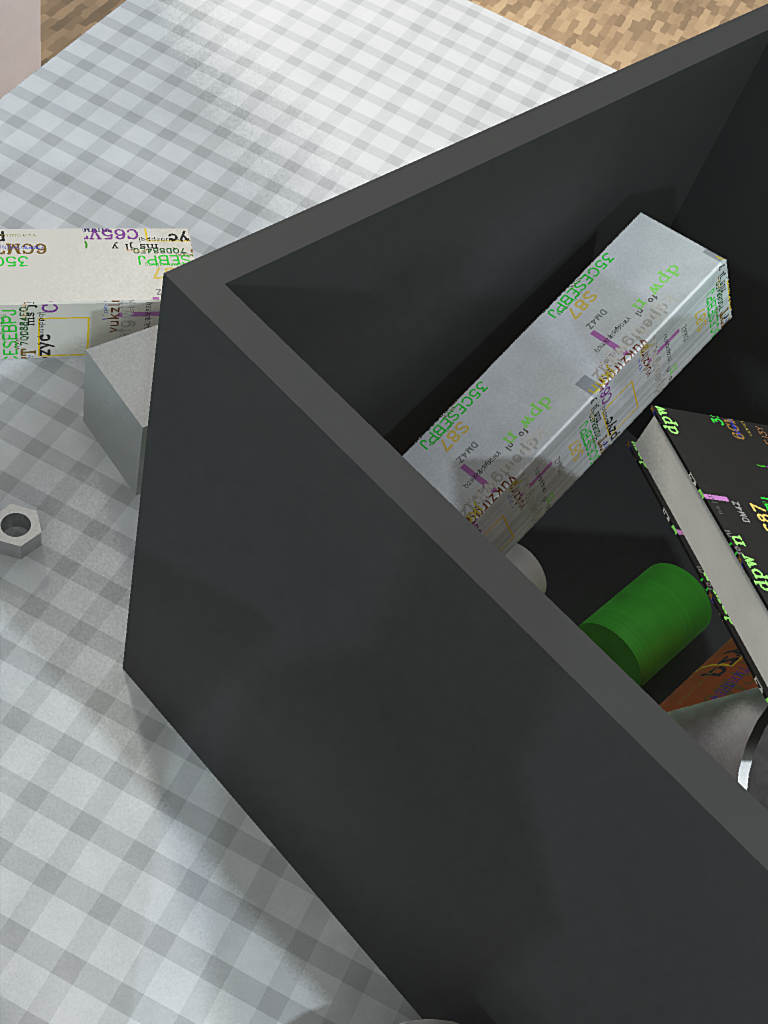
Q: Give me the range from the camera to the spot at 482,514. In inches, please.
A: 17.2
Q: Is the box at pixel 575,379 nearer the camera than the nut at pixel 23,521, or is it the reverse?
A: box
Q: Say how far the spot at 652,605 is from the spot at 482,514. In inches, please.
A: 4.9
